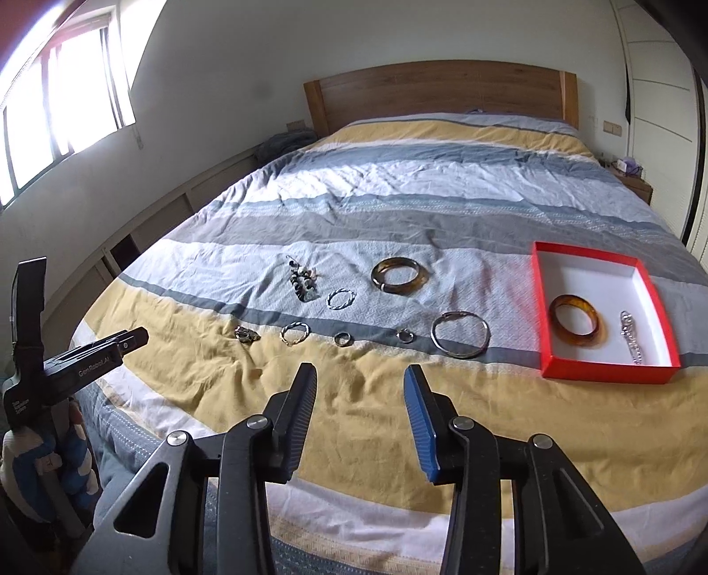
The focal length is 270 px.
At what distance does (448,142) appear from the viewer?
1050 mm

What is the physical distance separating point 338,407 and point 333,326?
0.116m

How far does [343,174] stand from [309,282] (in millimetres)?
592

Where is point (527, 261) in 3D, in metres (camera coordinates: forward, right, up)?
(0.366, 0.260, 0.063)

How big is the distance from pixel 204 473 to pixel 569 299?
0.399m

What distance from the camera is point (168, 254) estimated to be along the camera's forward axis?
0.636 m

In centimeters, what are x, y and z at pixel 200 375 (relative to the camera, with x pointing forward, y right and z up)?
(31.7, -21.8, -10.1)

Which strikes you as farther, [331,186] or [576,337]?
[331,186]

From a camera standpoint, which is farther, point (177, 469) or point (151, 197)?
point (151, 197)

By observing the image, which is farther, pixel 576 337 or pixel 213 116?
pixel 213 116

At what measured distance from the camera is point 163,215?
4.025 ft

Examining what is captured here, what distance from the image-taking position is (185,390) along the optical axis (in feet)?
0.998

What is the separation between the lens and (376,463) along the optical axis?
207 millimetres

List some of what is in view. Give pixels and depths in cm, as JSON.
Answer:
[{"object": "wooden headboard", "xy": [437, 95], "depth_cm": 130.2}, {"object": "red box", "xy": [542, 304], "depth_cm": 27.0}, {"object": "striped bedspread", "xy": [398, 207], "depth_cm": 57.8}]

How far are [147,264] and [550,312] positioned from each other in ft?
3.093

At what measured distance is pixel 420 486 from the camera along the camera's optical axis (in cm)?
18.8

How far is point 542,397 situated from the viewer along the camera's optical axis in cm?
21.7

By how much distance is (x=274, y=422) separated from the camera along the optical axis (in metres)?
0.077
